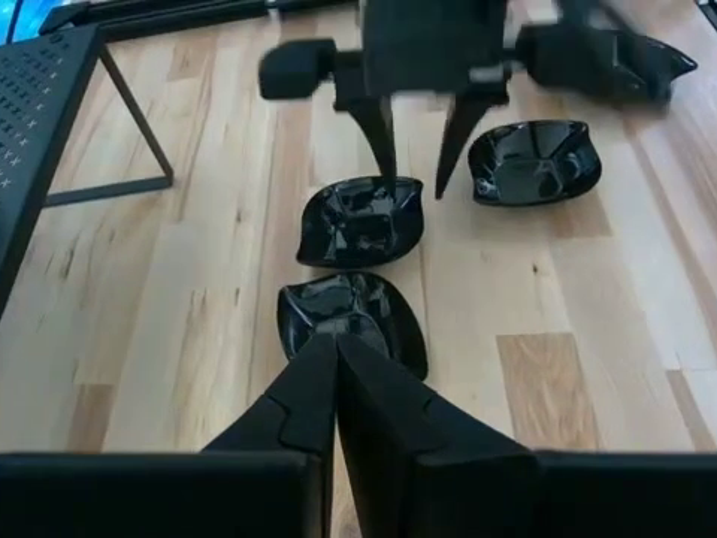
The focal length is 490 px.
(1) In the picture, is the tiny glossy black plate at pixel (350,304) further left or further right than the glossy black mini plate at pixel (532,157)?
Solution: left
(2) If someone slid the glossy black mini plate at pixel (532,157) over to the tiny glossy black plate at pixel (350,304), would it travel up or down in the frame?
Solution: down
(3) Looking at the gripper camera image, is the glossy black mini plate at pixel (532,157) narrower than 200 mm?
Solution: yes
